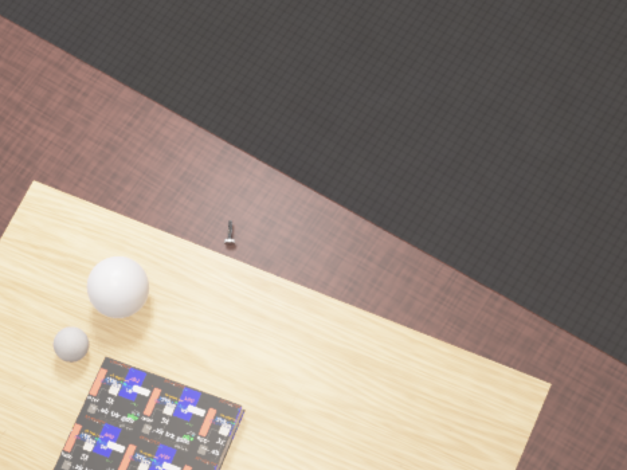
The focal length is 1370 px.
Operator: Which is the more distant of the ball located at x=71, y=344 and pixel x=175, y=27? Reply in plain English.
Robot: It would be pixel x=175, y=27.
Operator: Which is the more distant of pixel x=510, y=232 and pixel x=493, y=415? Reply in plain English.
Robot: It would be pixel x=510, y=232.
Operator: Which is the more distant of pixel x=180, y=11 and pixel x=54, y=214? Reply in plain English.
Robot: It would be pixel x=180, y=11.
